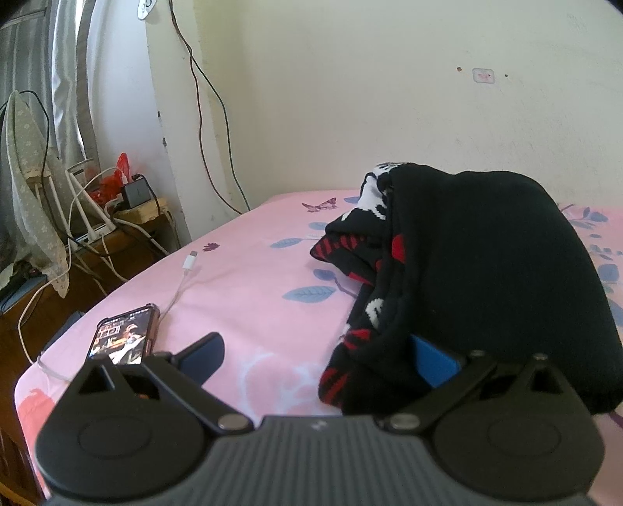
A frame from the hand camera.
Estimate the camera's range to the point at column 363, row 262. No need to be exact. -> It's roughly 0.23 meters from the lens.
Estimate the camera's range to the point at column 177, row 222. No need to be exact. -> It's roughly 0.58 meters from the lens.
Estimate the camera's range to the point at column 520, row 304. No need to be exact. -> It's roughly 0.14 meters from the lens.
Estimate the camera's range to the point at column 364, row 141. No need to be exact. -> It's roughly 0.47 meters from the lens.
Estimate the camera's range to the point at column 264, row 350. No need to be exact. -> It's roughly 0.20 meters from the lens.
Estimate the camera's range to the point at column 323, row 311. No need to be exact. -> It's roughly 0.23 meters from the lens.
